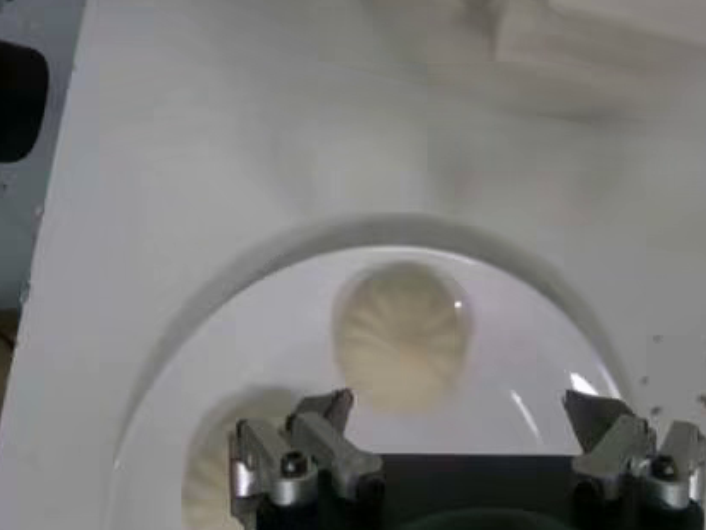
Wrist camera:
Looking through the camera, the spot at 4,89 is about 84.6 cm away.
A straight line from the plate at 529,322 to the spot at 260,45 would be 25.1 cm long.
The straight-line distance between the spot at 344,123 and the spot at 4,89 is 68.2 cm.
